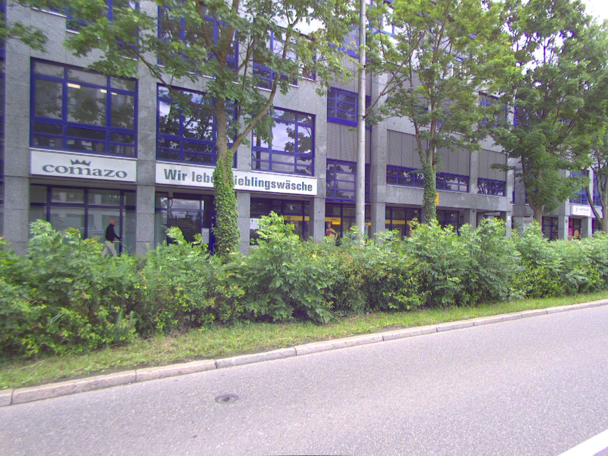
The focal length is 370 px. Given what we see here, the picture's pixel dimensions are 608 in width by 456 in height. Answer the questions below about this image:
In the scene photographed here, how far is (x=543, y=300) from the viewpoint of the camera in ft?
27.6

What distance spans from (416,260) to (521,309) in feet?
8.24

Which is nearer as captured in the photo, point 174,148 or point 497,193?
point 174,148

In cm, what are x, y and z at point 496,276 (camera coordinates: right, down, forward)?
(417, 100, 801)

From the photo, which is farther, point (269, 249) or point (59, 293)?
point (269, 249)

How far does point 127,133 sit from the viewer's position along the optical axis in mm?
13612

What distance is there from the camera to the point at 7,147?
11798 mm

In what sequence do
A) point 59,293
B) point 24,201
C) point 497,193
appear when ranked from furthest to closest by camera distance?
point 497,193, point 24,201, point 59,293

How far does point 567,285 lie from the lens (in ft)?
32.1

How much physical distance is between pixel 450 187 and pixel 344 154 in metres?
7.70

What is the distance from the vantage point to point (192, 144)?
14.8 m

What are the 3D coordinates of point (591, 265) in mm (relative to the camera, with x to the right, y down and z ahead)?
(7955, 992, 10200)

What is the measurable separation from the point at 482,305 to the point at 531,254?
287 centimetres

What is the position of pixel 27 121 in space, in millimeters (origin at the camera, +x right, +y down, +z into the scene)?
(-8815, -3281, 12144)

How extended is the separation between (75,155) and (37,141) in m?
1.10

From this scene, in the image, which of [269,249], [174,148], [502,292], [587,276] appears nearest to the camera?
[269,249]

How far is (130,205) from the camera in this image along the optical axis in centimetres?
1595

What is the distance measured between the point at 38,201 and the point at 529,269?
1650cm

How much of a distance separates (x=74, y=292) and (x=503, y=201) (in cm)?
2593

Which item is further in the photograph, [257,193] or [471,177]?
[471,177]

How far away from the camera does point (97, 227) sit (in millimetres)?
15493

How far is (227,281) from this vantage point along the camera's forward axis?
5618 mm

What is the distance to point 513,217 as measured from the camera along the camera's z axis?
30.5 meters
